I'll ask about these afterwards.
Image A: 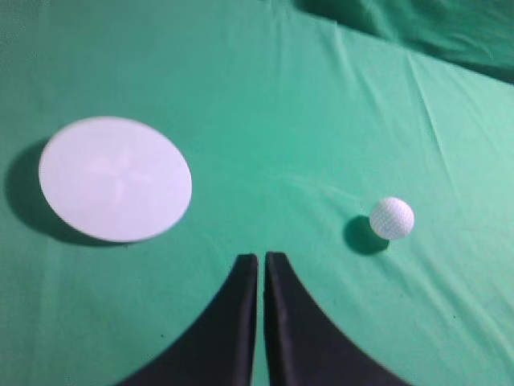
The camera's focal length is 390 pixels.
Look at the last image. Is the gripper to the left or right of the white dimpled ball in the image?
left

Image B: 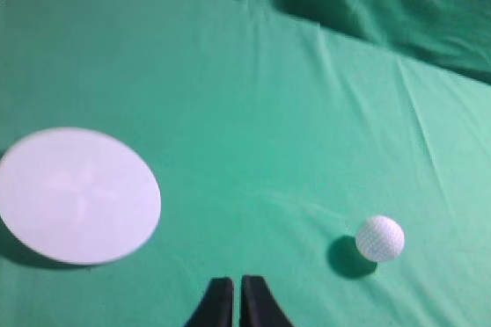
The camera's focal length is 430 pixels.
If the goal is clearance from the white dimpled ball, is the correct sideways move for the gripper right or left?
left

